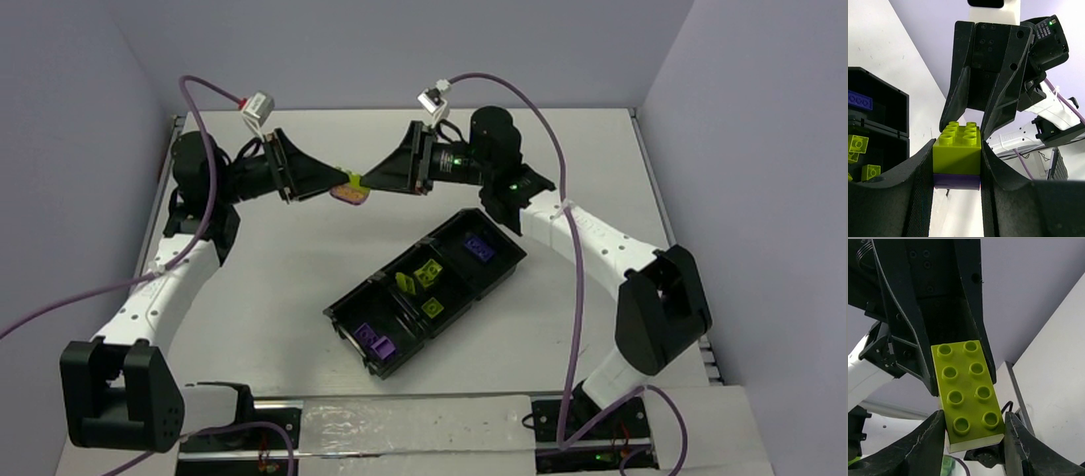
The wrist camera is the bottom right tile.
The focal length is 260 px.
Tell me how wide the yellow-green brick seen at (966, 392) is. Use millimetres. 31 millimetres
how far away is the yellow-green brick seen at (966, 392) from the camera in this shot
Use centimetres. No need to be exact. 15 centimetres
